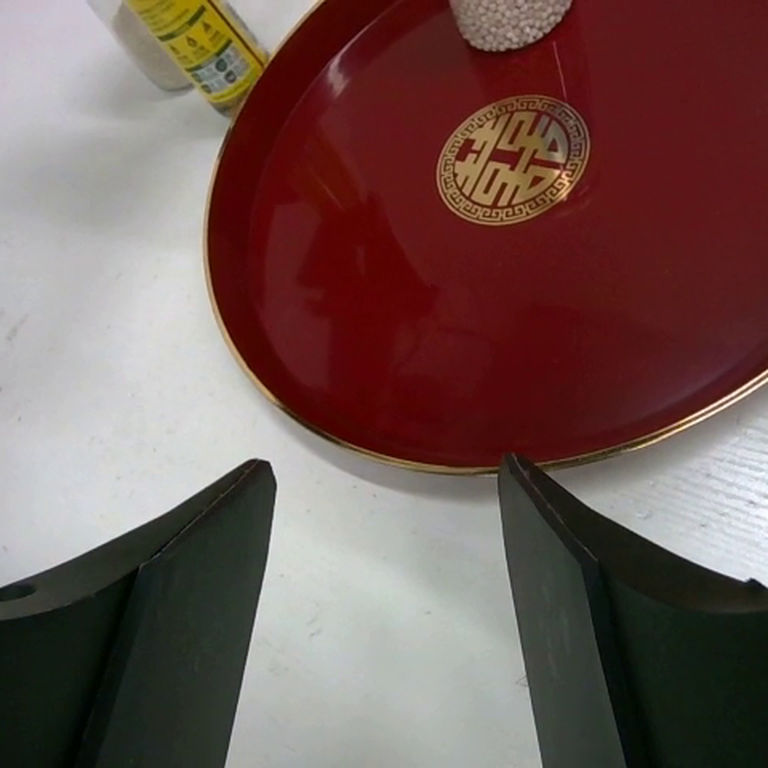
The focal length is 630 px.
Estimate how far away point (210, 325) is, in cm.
32.6
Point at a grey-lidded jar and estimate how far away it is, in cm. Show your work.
Pixel: (493, 24)
Endpoints: (458, 25), (556, 25)
Span in pixels = 556 - 458 = 98 px
Actual span ≈ 4.7 cm
Depth = focal length · actual span / span in pixels = 630 · 4.7 / 98 = 30.2 cm
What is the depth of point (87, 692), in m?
0.06
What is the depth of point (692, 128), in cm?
25.5
